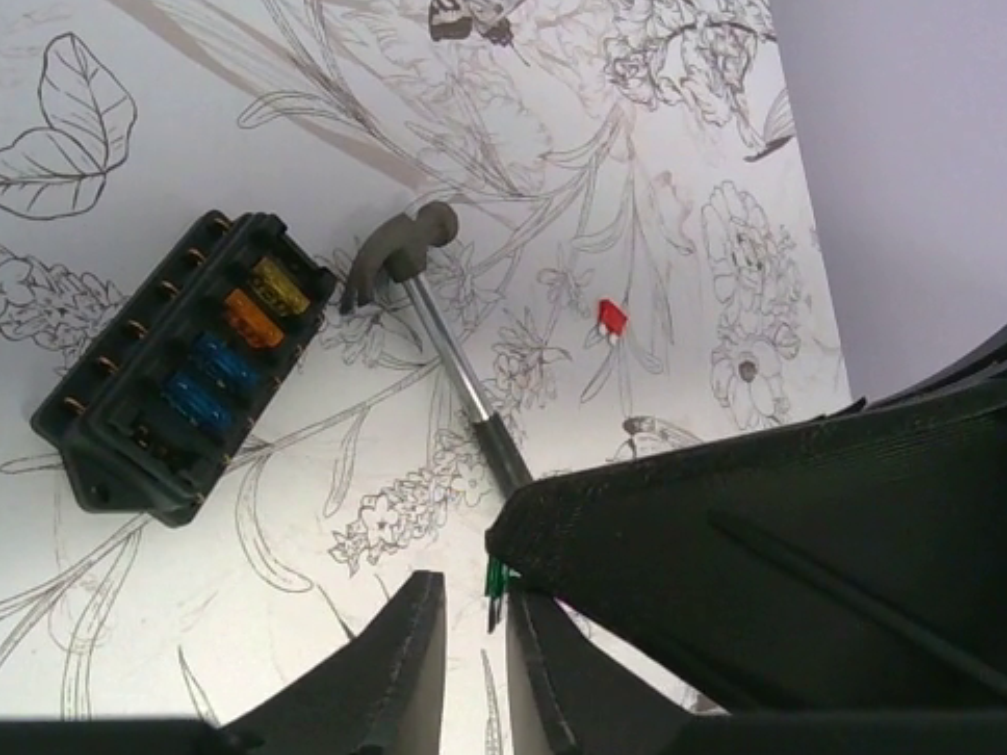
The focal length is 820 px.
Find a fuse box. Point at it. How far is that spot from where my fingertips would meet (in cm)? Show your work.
Where the fingertips would meet: at (447, 589), depth ~ 15.0 cm
Fuse box: at (163, 396), depth ~ 22.5 cm
Forward = object depth - fingertip depth = 22.5 - 15.0 = 7.5 cm
Right of the fingertips ~ -8.2 cm
Down from the fingertips ~ -4.4 cm
Distance = sqrt(forward**2 + right**2 + down**2) = sqrt(7.5**2 + (-8.2)**2 + (-4.4)**2) = 12.0 cm
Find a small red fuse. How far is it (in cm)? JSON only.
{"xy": [612, 317], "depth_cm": 42.6}
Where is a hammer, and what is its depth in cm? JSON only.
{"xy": [394, 250], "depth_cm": 30.8}
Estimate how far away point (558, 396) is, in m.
0.391
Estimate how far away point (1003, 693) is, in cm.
11.1
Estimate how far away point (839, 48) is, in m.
0.623
